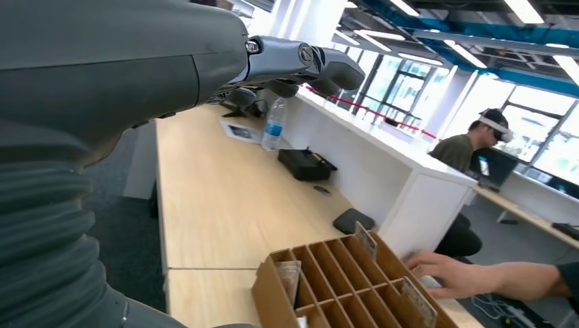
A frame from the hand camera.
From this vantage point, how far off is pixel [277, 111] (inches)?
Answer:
about 43.4 inches
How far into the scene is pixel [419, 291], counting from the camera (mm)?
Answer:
about 351 millimetres
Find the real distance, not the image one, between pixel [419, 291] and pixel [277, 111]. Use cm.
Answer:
about 85.5 centimetres
